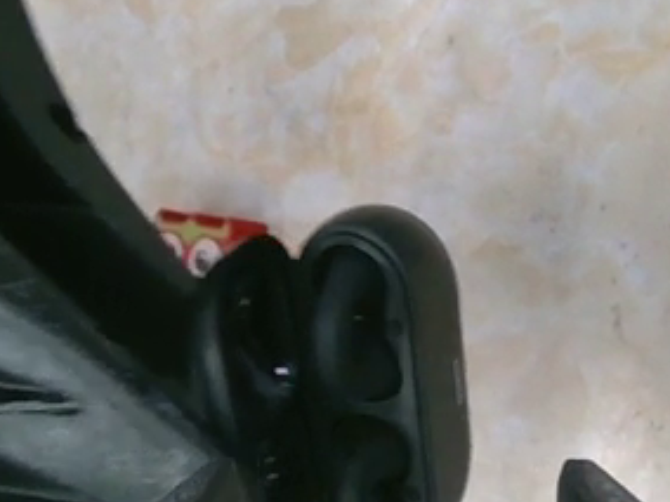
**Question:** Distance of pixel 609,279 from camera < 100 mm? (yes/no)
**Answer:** No

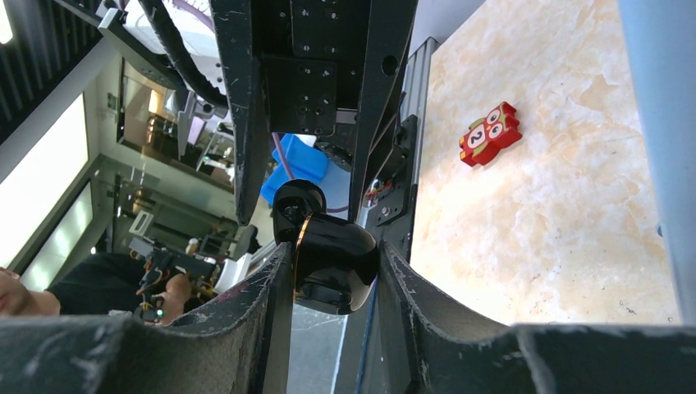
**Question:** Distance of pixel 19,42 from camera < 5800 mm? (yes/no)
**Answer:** Yes

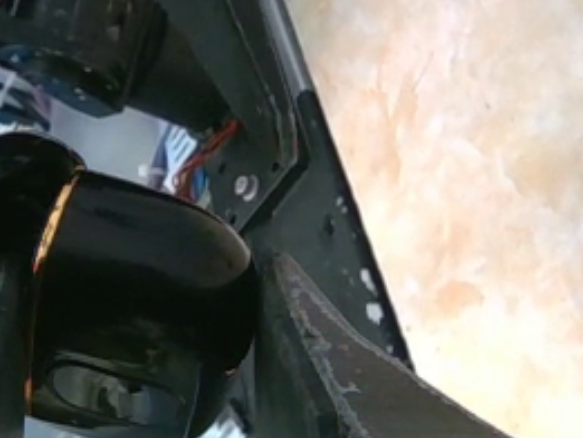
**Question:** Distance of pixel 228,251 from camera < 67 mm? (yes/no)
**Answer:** No

